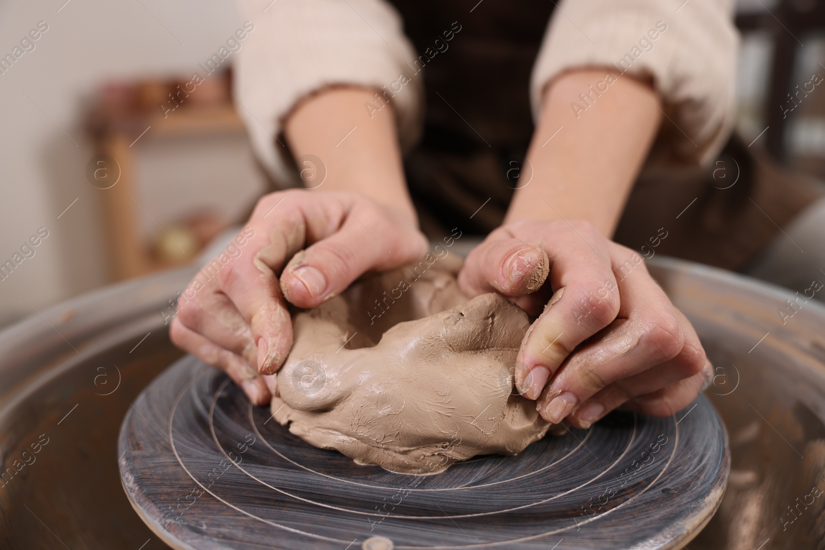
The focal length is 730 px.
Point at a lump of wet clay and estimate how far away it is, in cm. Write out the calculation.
Location: (408, 373)
Edge pixels: (279, 371), (511, 376)
Apparent size = √((511 − 279)² + (376 − 371)²) = 232 px
Real size ≈ 11.5 cm
Depth = focal length × real size / apparent size = 730 × 11.5 / 232 = 36.2 cm
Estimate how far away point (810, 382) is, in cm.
44.3
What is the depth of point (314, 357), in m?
0.363
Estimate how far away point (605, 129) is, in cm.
48.8
